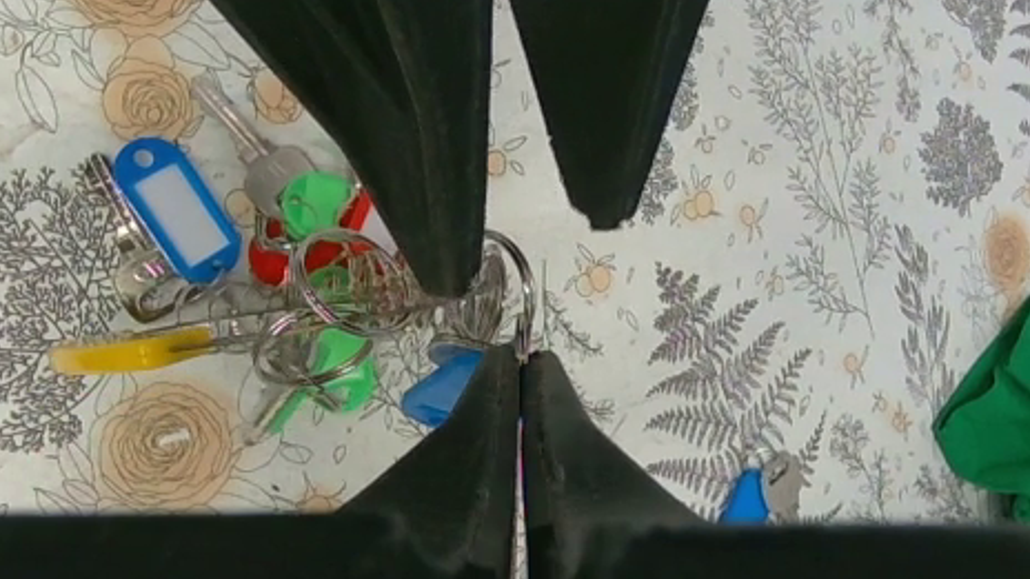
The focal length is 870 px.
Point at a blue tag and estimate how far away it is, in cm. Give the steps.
Location: (192, 227)
Endpoints: (133, 143), (224, 274)
Size in the image = √((224 − 133)² + (274 − 143)²) = 160 px
True size ≈ 4.8 cm
Depth = focal length × true size ÷ size in the image = 870 × 4.8 ÷ 160 = 26.1 cm
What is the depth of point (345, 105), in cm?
13.1
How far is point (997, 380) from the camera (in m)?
0.42
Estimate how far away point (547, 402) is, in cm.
11.4
